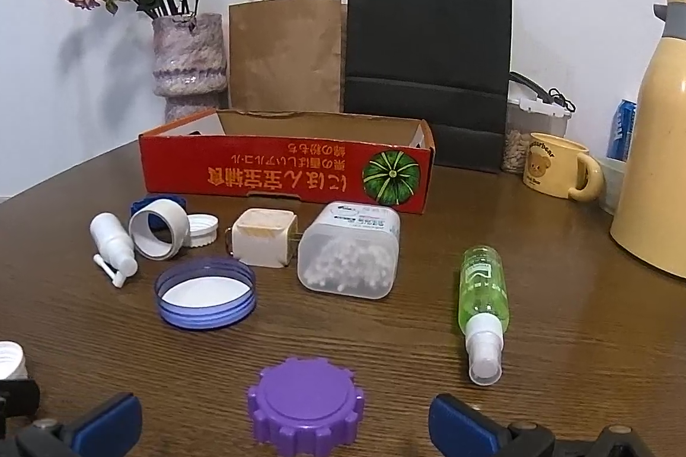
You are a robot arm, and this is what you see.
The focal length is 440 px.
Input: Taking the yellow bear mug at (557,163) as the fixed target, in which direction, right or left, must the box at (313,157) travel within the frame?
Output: right
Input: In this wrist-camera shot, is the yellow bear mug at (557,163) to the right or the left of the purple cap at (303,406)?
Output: right
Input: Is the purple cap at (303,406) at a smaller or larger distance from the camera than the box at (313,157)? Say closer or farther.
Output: closer
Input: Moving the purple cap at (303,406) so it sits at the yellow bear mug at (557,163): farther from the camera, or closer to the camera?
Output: farther
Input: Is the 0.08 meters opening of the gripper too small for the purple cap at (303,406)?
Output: no
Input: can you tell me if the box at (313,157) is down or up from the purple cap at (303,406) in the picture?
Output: up
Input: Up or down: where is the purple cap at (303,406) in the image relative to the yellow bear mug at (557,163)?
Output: down
